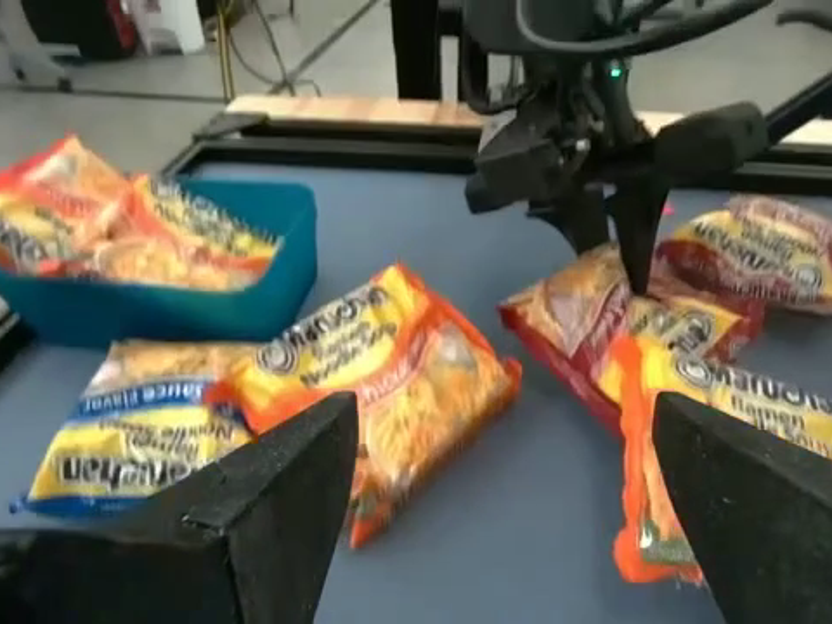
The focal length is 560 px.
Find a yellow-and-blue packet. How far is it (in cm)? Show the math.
Position in the image: (143, 434)
Opposite edges: (61, 428), (248, 432)
Apparent span = √((248 − 61)² + (432 − 428)²) = 187 px
Real span ≈ 9.3 cm
Depth = focal length × real span ÷ apparent span = 560 × 9.3 ÷ 187 = 27.9 cm
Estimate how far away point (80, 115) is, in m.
2.776
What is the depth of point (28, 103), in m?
2.887
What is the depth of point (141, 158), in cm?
243.0
